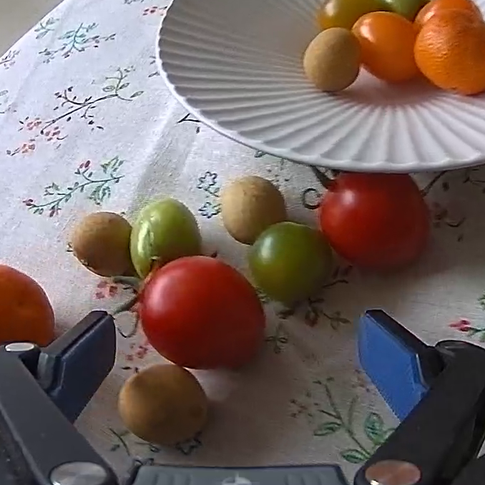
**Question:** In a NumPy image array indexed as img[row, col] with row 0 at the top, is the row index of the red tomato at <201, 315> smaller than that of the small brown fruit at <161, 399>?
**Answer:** yes

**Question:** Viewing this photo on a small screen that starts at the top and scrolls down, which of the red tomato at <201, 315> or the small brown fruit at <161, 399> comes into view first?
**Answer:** the red tomato

